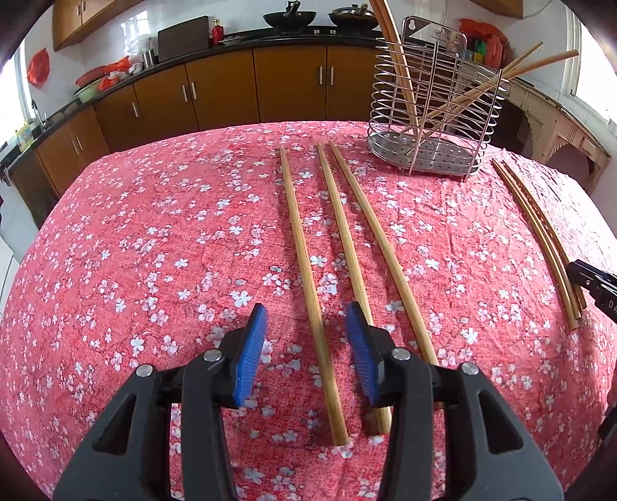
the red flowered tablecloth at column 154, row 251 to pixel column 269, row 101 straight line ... 49.0 inches
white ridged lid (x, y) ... Can't see any white ridged lid
